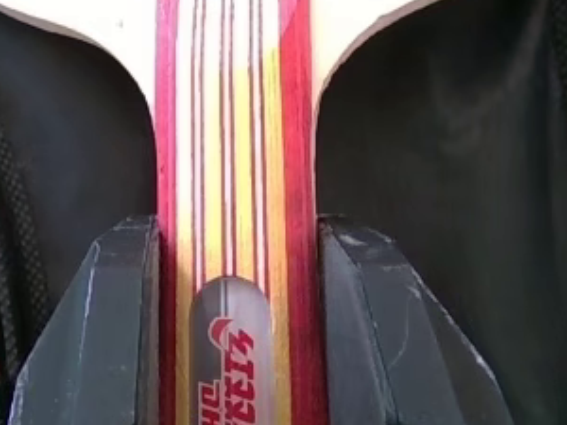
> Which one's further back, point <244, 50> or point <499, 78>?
Point <499, 78> is the more distant one.
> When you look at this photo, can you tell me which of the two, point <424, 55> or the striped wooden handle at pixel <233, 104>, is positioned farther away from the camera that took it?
Point <424, 55> is the farther one.
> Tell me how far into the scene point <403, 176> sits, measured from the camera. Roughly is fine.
The camera is 144 millimeters from point <403, 176>.
